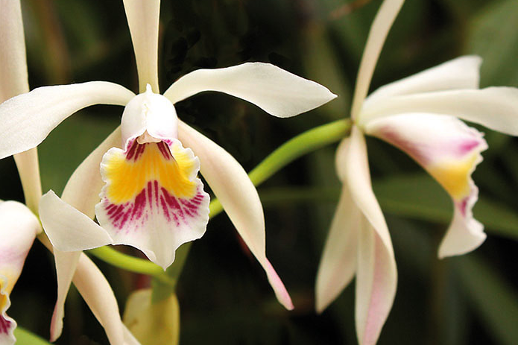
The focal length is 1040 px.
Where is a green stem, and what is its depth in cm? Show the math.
Position in the image: (216, 207)
Edges: (128, 270), (348, 119)
Span in the image = sqrt((348 - 128)^2 + (270 - 119)^2) = 267 px
Physical span: about 5.1 cm
Distance = focal length * physical span / span in the image = 1040 * 5.1 / 267 = 19.9 cm
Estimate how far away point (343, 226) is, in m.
0.213
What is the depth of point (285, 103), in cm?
17.8
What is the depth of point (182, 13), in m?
0.211
